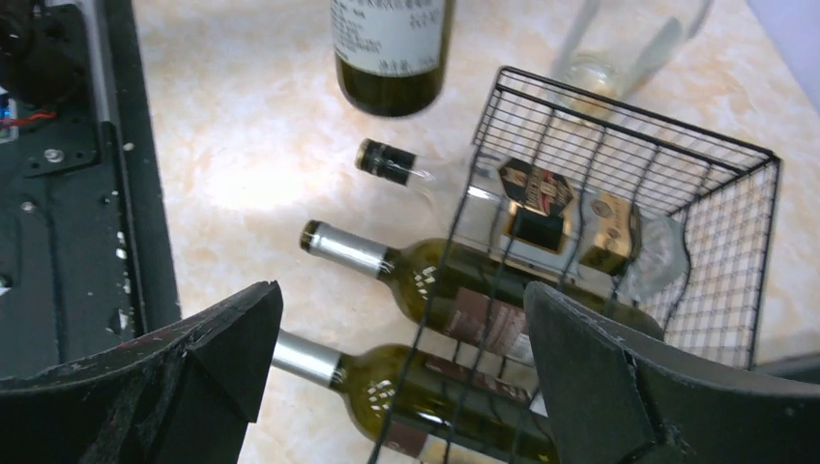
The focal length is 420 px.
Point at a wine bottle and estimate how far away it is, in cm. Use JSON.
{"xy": [391, 33], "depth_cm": 22.2}
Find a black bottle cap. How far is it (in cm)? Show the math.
Location: (385, 161)
Edge pixels: (357, 152), (411, 170)
Apparent size = sqrt((411 - 357)^2 + (170 - 152)^2) = 57 px
Physical size ≈ 4.9 cm
Depth = focal length * physical size / apparent size = 420 * 4.9 / 57 = 36.1 cm
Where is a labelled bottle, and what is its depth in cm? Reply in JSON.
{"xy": [402, 268], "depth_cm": 33.0}
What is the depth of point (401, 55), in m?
0.233
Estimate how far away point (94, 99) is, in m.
0.429
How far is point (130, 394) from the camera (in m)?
0.069
